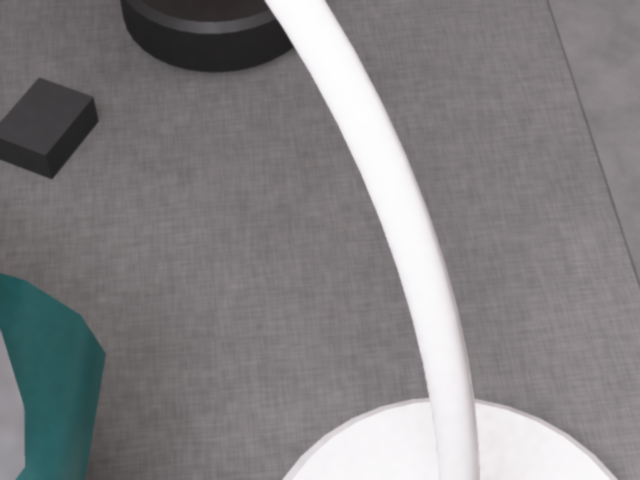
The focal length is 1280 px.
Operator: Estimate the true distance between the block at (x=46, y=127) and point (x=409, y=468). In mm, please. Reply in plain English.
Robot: About 250 millimetres.
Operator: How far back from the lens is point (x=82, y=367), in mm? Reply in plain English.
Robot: Roughly 386 millimetres.
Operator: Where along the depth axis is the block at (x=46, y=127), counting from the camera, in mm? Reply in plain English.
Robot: About 622 millimetres.
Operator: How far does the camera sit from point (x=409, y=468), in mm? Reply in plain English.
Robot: Somewhere near 506 millimetres.
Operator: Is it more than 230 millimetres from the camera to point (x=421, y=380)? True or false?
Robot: True.
